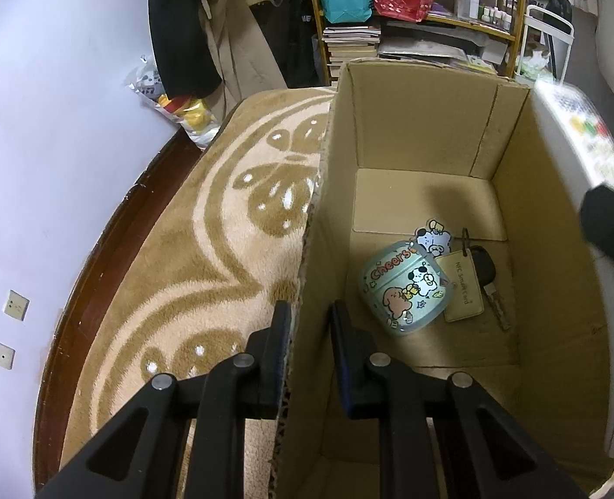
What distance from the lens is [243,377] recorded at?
0.071m

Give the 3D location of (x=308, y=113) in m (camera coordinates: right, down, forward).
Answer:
(0.002, -0.177, 0.320)

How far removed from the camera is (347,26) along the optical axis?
0.618 m

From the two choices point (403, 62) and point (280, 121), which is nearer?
point (403, 62)

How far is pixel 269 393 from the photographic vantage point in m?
0.067

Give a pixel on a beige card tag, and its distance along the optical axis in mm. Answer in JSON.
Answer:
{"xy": [463, 286], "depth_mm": 164}

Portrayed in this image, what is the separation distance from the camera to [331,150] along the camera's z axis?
4.40 inches

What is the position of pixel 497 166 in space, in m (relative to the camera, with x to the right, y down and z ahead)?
(0.168, -0.071, 0.185)

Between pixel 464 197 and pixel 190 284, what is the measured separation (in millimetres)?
252

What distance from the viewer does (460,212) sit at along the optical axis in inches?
7.59

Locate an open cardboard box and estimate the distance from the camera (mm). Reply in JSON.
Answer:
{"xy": [423, 125], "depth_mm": 173}

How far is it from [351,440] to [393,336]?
2.87 inches

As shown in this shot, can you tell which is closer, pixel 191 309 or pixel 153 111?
pixel 191 309

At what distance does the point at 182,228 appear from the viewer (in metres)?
0.263

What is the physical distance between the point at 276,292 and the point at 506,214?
0.658ft

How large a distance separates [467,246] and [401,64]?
13.8 cm

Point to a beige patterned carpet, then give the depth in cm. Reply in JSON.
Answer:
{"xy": [210, 234], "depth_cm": 24.8}

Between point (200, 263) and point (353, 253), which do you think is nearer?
point (353, 253)

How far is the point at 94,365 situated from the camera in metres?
0.197

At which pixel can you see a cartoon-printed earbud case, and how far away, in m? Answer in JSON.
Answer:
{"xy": [404, 289], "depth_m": 0.151}

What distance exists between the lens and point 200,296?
0.217m

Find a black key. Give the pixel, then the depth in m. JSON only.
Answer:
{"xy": [489, 278], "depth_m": 0.163}
